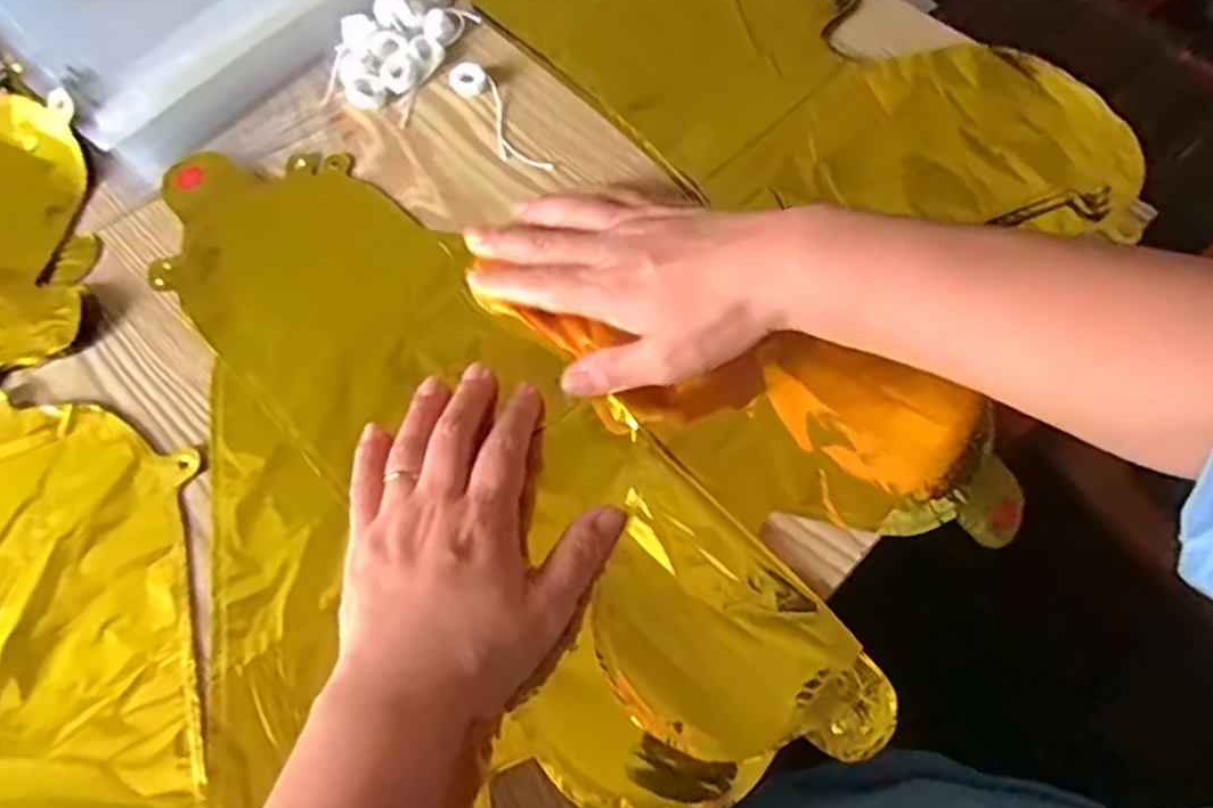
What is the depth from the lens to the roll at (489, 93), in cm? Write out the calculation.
Edge pixels: (461, 61), (541, 172)
Actual span across the view ≈ 7.9 cm
Span in the image = √((541 - 461)² + (172 - 61)²) = 137 px
Focal length ≈ 780 px
Depth = focal length · actual span / span in the image = 780 · 7.9 / 137 = 45.0 cm
